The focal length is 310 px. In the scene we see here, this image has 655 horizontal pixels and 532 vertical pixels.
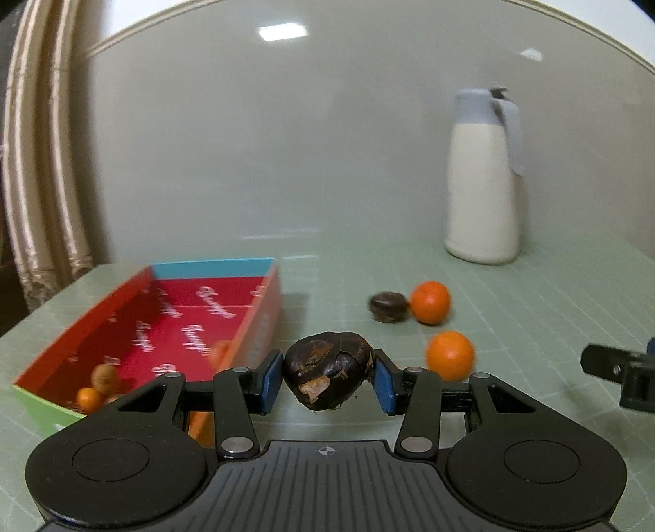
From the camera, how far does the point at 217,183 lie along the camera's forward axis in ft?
1.713

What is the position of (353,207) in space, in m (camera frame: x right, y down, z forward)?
(0.047, -0.133, 0.524)

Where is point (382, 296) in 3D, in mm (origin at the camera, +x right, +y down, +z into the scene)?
(54, 13, 291)

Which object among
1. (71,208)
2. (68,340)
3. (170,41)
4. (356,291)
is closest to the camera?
(68,340)

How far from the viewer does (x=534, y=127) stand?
42.8 centimetres

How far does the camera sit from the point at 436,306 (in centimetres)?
27.0

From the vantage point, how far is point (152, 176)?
52.1 cm

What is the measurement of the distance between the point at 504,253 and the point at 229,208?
0.475 metres

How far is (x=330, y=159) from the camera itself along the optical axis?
495 millimetres

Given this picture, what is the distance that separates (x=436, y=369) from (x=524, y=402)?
13.7cm

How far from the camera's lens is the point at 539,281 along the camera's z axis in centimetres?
35.1

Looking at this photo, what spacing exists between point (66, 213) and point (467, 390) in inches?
29.64

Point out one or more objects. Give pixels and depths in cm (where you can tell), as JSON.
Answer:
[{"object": "dark brown chestnut", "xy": [330, 368], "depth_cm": 12.2}, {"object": "cream jug", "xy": [483, 180], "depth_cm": 36.5}, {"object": "red box", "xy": [184, 323], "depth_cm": 30.7}, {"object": "curtain", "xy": [37, 164]}]

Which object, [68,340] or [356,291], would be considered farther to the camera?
[356,291]

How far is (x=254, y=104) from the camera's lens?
463 mm

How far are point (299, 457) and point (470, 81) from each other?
59.4 centimetres

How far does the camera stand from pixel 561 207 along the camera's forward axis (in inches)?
18.86

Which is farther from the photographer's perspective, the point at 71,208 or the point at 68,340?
the point at 71,208
